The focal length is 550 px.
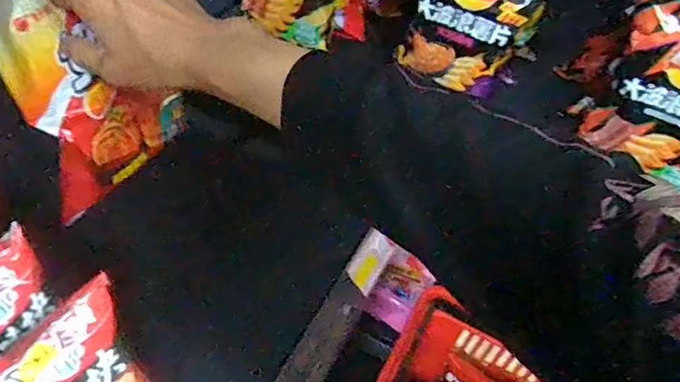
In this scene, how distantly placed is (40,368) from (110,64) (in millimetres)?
206

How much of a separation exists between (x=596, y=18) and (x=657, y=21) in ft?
0.267

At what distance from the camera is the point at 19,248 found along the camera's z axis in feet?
1.114

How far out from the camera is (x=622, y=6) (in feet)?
2.091

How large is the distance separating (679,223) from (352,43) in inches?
25.27

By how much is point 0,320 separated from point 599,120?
2.066ft

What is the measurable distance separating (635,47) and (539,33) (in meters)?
0.179

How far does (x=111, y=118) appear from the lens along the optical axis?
1.711ft

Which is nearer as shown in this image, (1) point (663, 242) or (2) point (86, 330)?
(1) point (663, 242)

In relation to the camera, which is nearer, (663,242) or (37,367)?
(663,242)

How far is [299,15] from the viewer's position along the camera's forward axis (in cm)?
72.7

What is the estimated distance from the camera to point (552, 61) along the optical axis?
80.5 centimetres

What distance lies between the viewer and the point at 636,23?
2.050 feet

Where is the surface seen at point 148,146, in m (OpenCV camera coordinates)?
(-0.215, -0.049, 0.586)

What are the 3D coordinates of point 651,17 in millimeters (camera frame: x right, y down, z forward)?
(321, -182, 614)

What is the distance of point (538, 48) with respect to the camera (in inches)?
31.94

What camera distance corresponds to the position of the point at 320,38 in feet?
2.470

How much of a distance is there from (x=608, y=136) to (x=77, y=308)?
593 millimetres

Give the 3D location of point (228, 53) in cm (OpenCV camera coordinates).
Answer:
(-7.3, -8.8, 34.6)

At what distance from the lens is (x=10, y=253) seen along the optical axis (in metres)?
0.336
